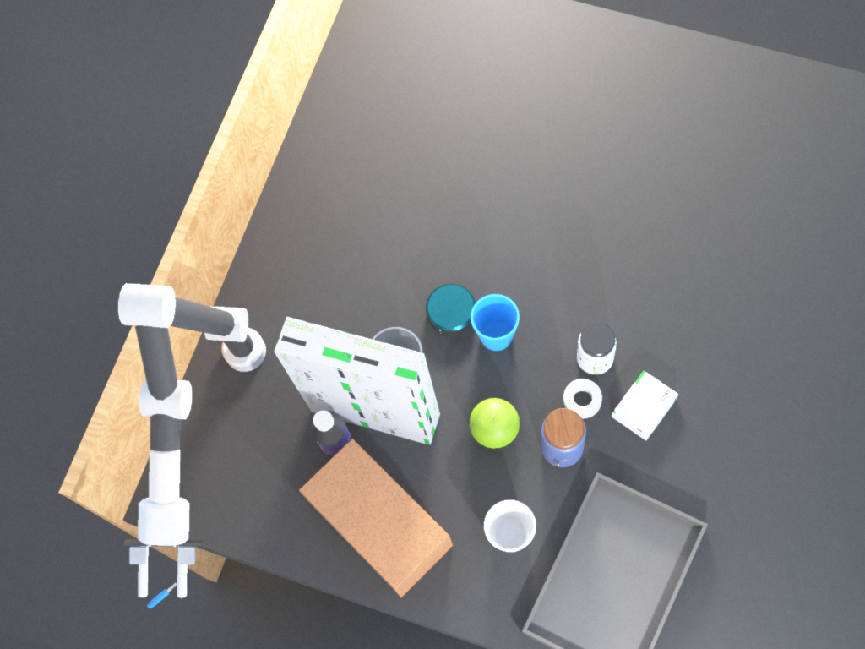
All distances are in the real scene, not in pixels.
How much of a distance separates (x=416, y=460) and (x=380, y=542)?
186mm

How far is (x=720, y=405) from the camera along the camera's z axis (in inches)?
80.84

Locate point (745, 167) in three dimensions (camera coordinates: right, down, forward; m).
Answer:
(0.547, -0.274, 2.191)

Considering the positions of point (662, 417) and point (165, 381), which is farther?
point (662, 417)

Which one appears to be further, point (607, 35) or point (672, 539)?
point (607, 35)

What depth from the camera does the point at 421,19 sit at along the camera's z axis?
7.686 feet

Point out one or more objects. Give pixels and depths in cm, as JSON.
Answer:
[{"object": "can", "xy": [450, 309], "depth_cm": 210.7}]

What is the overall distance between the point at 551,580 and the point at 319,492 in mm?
390

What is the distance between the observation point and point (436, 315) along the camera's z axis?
2106 millimetres

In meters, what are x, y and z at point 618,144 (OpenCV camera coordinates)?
(0.330, -0.320, 2.225)

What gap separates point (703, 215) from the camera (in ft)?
7.110

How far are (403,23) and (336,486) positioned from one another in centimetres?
90.6

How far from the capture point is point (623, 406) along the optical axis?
6.683 ft

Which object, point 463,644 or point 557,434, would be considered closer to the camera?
point 557,434

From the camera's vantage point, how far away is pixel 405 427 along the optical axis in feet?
6.552

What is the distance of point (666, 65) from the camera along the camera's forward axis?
227.0 centimetres

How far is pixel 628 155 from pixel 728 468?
58.0 cm

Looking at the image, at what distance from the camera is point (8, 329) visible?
2922mm
